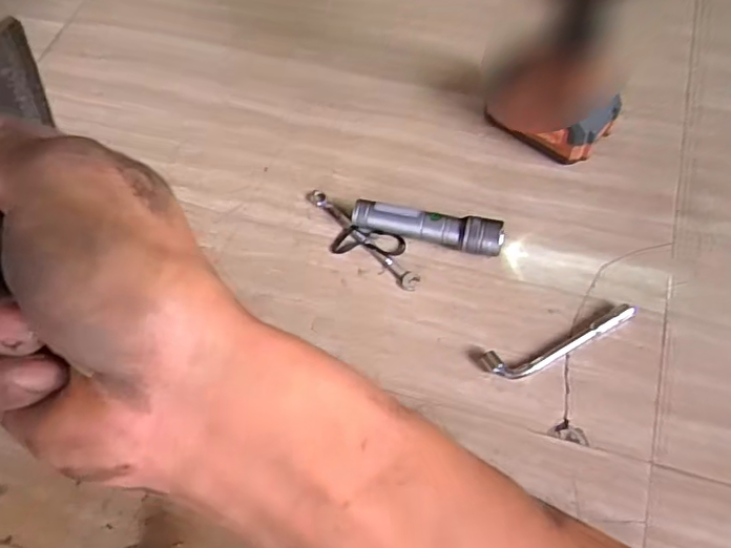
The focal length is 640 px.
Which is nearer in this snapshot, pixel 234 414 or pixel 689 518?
pixel 234 414

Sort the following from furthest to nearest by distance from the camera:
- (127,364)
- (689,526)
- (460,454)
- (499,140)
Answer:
(499,140) → (689,526) → (460,454) → (127,364)

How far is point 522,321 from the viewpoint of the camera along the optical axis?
59.0cm

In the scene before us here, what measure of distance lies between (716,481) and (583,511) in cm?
11.4

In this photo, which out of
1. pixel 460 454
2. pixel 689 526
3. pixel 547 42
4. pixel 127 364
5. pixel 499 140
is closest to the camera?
pixel 127 364

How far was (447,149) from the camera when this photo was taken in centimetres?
67.8

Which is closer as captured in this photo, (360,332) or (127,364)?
(127,364)

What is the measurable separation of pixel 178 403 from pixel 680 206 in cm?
58.8

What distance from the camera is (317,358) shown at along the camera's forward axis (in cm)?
18.0

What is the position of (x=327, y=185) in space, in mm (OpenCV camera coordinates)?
(-41, -95, 682)

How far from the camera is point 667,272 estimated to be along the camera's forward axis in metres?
0.592

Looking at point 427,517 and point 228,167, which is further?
point 228,167

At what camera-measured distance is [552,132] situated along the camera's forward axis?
2.119 feet

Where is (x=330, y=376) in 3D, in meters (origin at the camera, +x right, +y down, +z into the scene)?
(-0.010, 0.029, 0.179)

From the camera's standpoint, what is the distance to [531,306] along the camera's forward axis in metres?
0.599

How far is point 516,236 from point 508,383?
15.3 centimetres

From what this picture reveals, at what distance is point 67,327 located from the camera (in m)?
0.158

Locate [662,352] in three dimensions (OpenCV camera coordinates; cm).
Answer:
(26.3, 6.9, 56.4)

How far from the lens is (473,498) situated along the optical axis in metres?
0.181

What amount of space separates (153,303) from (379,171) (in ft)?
1.746

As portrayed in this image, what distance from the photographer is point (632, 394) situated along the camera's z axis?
556 millimetres

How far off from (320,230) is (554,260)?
234 mm

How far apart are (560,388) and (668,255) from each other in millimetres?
171
